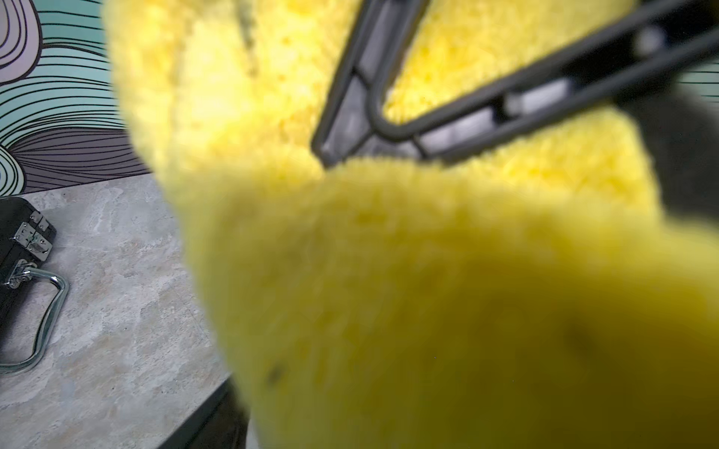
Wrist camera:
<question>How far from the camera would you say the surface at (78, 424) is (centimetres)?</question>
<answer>21.6 cm.</answer>
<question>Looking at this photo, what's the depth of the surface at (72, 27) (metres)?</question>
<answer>0.356 m.</answer>
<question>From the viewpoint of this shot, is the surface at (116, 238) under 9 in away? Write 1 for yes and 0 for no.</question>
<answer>0</answer>
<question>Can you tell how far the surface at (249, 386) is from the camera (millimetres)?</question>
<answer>54 mm.</answer>
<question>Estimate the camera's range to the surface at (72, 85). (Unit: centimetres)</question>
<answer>38.9 cm.</answer>
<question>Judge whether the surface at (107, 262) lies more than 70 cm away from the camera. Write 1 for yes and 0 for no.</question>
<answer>0</answer>
